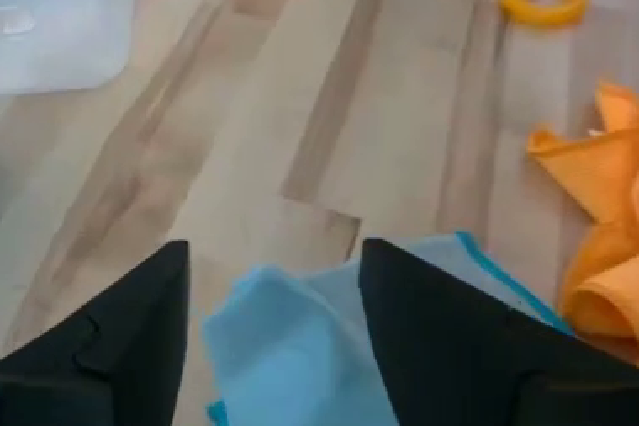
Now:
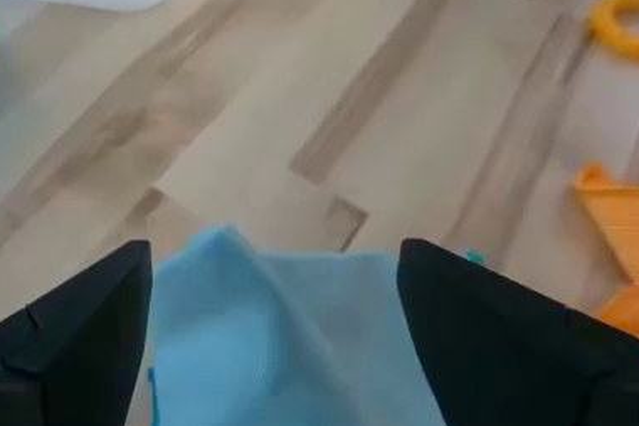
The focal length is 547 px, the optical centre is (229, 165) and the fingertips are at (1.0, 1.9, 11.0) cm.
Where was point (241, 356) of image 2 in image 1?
[305, 371]
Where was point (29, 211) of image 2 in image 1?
[55, 294]
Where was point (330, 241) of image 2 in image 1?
[336, 251]
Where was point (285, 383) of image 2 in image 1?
[345, 377]
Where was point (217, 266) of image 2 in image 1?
[266, 297]
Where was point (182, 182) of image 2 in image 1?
[191, 232]
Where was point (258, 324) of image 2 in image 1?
[315, 338]
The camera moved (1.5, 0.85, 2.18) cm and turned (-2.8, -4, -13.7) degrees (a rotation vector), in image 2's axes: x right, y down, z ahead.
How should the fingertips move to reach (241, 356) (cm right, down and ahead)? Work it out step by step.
Same point in image 1: (305, 371)
Lens distortion: small
Without the rotation = (305, 371) rotated by (2.8, 4, 13.7) degrees = (295, 359)
Parallax in x = 295 - 241 = 54 px
Pixels from centre = 295 - 229 = 66 px
Depth = (focal length * move right - pixels from centre * move ahead) / parallax = (547 * 1.5 - 66 * 2.18) / 54 = (820.5 - 143.88) / 54 = 676.62 / 54 = 12.5 cm
Right of the camera = (x - centre x) * depth / focal length = (241 - 229) * 12.5 / 547 = 0.3 cm
Down from the camera = (y - centre y) * depth / focal length = (356 - 165) * 12.5 / 547 = 4.4 cm
Offset = (right, down, depth) - fingertips = (0.3, 4.4, 12.5) - (1.0, 1.9, 11.0) = (-0.7, 2.5, 1.5) cm
Is that point where the fingertips would close? no
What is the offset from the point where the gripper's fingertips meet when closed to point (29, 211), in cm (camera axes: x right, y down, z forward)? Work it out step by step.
Same point in image 1: (55, 294)
Lens distortion: small
Without the rotation = (55, 294) rotated by (2.8, 4, 13.7) degrees = (76, 225)
Parallax in x = 76 - 29 = 47 px
Pixels from centre = 76 - 229 = -153 px
Depth = (focal length * move right - pixels from centre * move ahead) / parallax = (547 * 1.5 - (-153) * 2.18) / 47 = (820.5 - (-333.54)) / 47 = 1154.04 / 47 = 24.6 cm
Right of the camera = (x - centre x) * depth / focal length = (29 - 229) * 24.6 / 547 = -9.0 cm
Down from the camera = (y - centre y) * depth / focal length = (211 - 165) * 24.6 / 547 = 2.1 cm
Offset = (right, down, depth) - fingertips = (-9.0, 2.1, 24.6) - (1.0, 1.9, 11.0) = (-10.0, 0.2, 13.6) cm
Is that point where the fingertips would close? no
